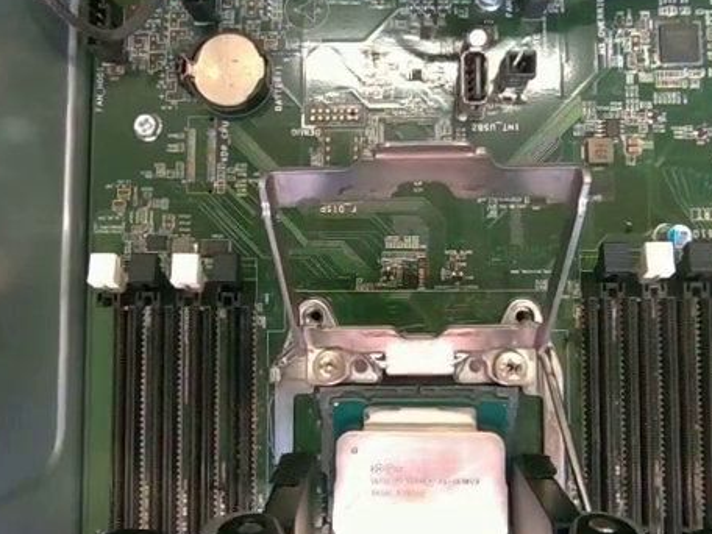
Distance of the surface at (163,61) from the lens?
17.1 centimetres
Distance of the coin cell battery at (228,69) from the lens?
16.4 centimetres
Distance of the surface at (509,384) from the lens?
15.9 centimetres
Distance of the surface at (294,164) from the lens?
16.9 centimetres
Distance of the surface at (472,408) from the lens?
15.7 centimetres
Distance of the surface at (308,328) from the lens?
16.5 centimetres
